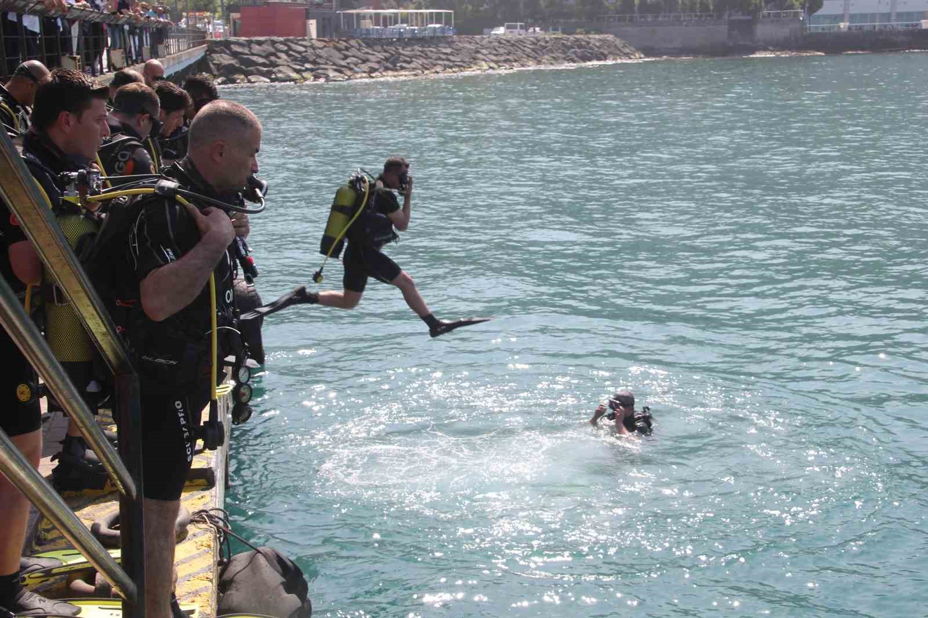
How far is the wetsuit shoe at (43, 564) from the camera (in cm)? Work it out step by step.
Opposite edges: (19, 571), (61, 562)
Physical span across the view ≈ 21.0 cm
Span in the image = √((61 - 19)² + (571 - 562)²) = 43 px
Focal length ≈ 970 px
Depth = focal length × physical span / span in the image = 970 × 21.0 / 43 = 473.7 cm
